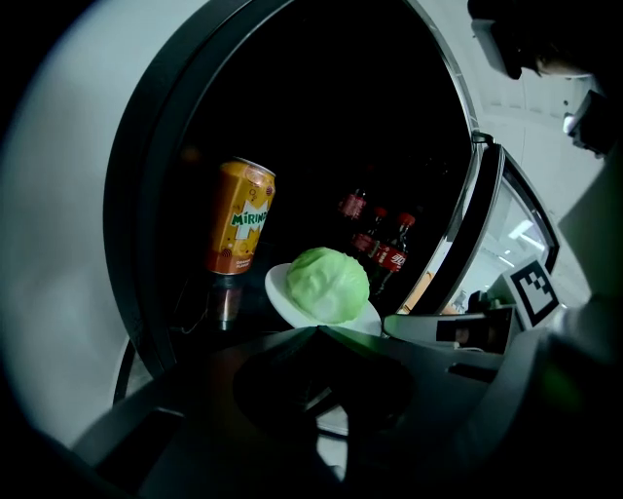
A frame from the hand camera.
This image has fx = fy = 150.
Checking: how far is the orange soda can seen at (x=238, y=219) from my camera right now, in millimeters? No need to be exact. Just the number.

111

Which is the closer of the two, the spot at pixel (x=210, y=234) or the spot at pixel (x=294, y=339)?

spot at pixel (x=294, y=339)

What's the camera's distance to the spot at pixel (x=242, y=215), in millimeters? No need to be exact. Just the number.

112

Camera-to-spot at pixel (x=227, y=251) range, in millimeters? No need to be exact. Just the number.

118

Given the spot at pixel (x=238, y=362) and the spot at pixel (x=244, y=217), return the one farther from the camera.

spot at pixel (x=244, y=217)

